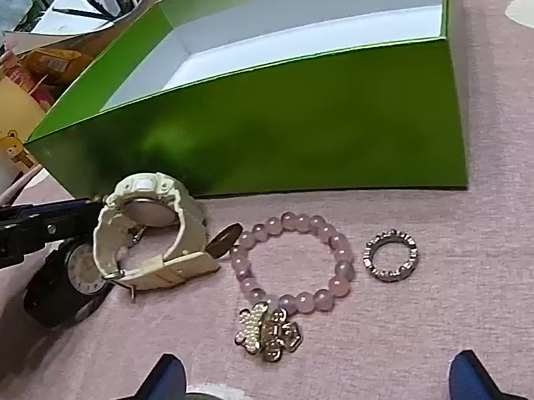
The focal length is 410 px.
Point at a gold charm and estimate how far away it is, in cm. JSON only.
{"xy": [266, 332], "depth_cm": 15.4}
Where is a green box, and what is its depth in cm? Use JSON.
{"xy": [315, 66], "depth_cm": 13.9}
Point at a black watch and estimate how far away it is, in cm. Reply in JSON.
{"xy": [65, 289], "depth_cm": 19.4}
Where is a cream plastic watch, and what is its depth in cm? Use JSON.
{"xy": [132, 209], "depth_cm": 20.7}
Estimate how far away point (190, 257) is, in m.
0.183
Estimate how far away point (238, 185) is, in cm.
21.3
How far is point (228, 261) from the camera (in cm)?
19.6
